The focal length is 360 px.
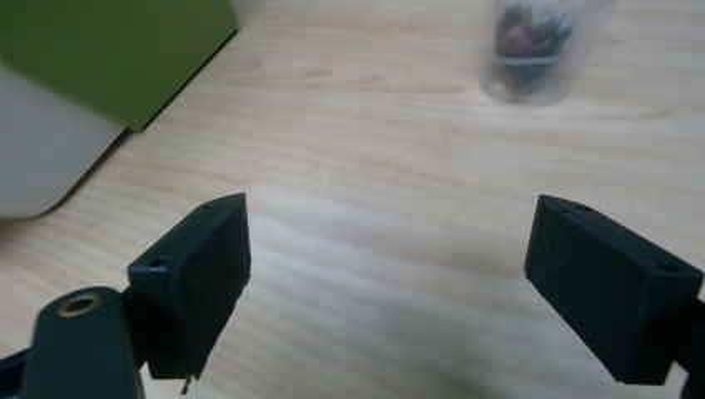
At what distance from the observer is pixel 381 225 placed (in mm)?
157

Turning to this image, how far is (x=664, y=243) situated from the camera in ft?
0.449

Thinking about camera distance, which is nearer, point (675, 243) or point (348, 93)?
point (675, 243)

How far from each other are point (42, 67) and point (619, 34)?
30.8cm

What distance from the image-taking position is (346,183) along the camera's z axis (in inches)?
6.82

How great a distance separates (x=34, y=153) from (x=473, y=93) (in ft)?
0.727

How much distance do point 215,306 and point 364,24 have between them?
0.240m

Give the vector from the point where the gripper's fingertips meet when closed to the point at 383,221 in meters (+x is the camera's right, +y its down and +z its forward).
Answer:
(0.005, 0.003, 0.045)

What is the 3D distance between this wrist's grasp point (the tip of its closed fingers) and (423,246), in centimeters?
4.3

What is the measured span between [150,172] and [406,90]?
0.489 ft

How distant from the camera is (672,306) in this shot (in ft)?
0.202

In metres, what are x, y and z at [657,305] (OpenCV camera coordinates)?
(0.053, 0.018, 0.062)

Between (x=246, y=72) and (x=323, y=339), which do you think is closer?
(x=323, y=339)

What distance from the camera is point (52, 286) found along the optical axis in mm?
159

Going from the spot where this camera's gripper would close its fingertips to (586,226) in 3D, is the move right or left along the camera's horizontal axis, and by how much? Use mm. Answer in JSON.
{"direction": "right", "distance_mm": 40}

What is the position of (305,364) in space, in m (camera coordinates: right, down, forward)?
(-0.016, 0.058, 0.127)

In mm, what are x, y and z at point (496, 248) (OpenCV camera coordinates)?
(58, 20, 144)

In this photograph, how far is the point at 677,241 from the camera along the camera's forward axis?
5.38 inches

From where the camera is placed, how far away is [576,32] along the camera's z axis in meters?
0.154

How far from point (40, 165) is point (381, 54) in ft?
0.642

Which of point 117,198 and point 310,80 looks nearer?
point 117,198

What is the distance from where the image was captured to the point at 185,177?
0.189 metres

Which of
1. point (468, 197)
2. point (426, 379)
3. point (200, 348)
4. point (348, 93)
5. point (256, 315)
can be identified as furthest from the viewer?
point (348, 93)

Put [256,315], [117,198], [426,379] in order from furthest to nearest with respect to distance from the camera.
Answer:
[117,198] → [256,315] → [426,379]

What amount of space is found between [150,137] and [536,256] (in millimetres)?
211

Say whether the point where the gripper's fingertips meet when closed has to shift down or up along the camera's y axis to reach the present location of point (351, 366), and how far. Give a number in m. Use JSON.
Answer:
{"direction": "down", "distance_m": 0.051}

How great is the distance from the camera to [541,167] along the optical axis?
16.5 cm
